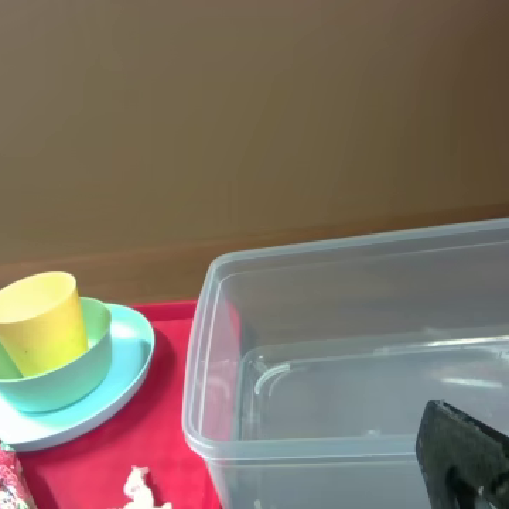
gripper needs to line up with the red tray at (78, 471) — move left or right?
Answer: Left
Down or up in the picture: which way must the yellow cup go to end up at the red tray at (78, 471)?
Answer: Down
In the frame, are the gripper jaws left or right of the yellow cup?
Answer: Right
